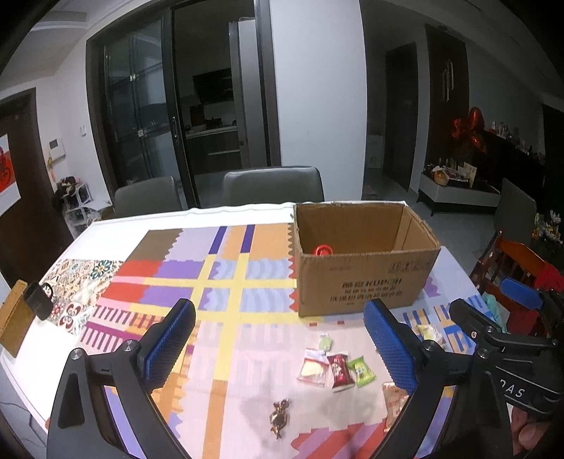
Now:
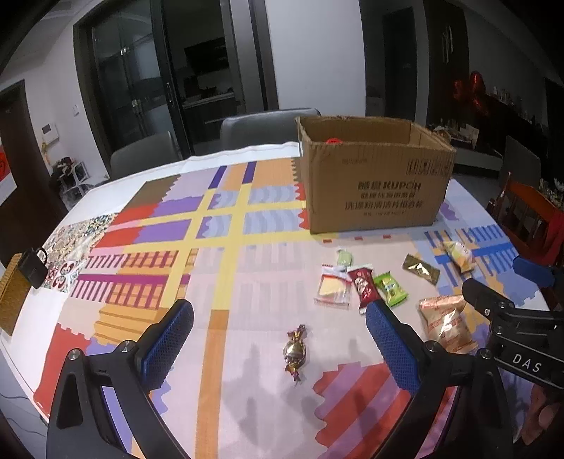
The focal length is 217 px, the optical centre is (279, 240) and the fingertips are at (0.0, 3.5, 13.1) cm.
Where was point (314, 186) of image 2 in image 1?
[303, 286]
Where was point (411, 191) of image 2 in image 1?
[392, 285]
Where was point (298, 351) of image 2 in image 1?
[281, 418]
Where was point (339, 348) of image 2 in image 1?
[313, 417]
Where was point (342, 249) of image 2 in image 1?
[324, 334]
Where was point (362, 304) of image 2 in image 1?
[335, 384]
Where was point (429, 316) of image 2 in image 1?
[389, 396]
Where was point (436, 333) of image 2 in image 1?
[393, 410]
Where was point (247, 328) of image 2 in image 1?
[242, 397]
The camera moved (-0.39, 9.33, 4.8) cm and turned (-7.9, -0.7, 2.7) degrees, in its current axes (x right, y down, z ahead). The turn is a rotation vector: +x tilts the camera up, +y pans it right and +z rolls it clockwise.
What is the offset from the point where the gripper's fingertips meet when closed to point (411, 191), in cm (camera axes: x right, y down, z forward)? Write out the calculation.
In image 1: (392, 285)
Lens distortion: too large to triangulate
Depth by eye ≈ 27.2 cm
Right of the camera ≈ 19.6 cm
Down from the camera ≈ -7.2 cm
From the fingertips = (right, down, depth) − fingertips = (19.6, -7.2, 27.2) − (0.0, 3.5, 13.1) = (19.6, -10.7, 14.1) cm
Is that point where the fingertips would close? no
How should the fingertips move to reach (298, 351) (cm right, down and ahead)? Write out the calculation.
In image 1: (281, 418)
Lens distortion: too large to triangulate
Depth by eye ≈ 19.9 cm
Right of the camera ≈ 2.0 cm
Down from the camera ≈ 11.2 cm
From the fingertips = (right, down, depth) − fingertips = (2.0, 11.2, 19.9) − (0.0, 3.5, 13.1) = (2.0, 7.7, 6.8) cm
Is that point where the fingertips would close? no
